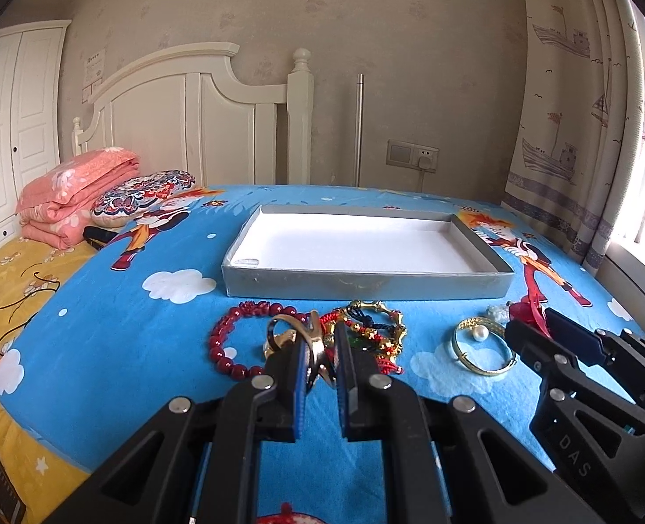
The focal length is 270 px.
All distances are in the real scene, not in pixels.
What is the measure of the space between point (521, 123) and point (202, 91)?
1092mm

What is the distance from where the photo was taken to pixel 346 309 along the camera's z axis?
8.75 inches

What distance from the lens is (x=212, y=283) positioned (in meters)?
0.260

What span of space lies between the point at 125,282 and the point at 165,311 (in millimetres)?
91

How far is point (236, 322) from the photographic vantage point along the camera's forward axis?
0.214 metres

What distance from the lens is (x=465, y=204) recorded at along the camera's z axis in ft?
1.888

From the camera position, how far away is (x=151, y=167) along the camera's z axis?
1.017 metres

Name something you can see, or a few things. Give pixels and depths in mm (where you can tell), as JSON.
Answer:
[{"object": "white floor", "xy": [359, 247], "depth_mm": 333}, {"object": "pearl", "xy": [480, 332], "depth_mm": 195}, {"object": "red bead bracelet", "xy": [231, 348]}]

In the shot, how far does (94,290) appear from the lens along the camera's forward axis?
231 millimetres

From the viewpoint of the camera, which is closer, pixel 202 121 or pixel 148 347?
pixel 148 347

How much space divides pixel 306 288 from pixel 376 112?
0.798m

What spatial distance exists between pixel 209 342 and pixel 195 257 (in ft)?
0.518

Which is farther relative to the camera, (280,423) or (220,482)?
(280,423)

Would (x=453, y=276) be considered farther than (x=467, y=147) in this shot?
No

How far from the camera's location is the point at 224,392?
0.155 m

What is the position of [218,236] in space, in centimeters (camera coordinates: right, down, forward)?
(-14.5, -3.6, 35.9)

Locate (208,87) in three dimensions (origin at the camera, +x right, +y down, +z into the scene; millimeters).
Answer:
(-433, -667, 813)

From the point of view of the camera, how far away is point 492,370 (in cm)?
16.6
